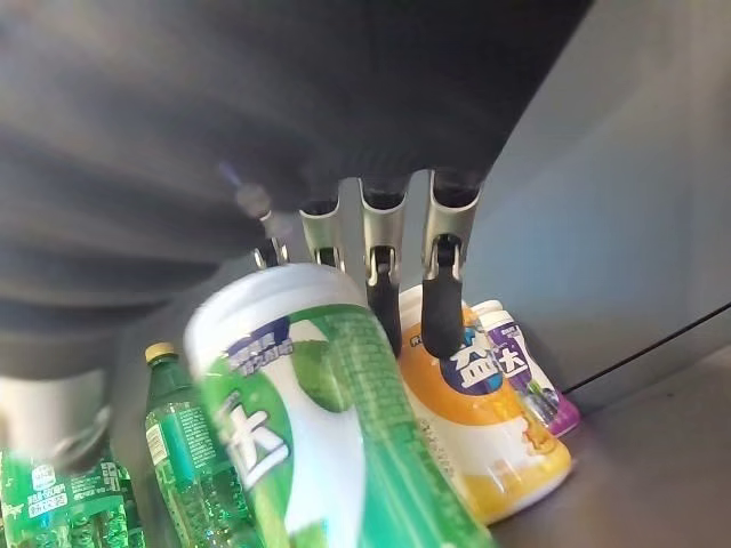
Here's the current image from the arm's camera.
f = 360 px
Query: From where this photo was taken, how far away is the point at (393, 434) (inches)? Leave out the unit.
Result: 3.0
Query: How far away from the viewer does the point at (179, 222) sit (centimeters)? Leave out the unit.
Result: 6.3
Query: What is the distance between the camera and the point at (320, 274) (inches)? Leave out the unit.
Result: 3.5
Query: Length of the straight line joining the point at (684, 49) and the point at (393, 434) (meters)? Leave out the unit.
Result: 0.322
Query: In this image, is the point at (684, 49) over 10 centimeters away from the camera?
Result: yes
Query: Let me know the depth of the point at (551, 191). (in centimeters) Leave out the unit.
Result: 27.0
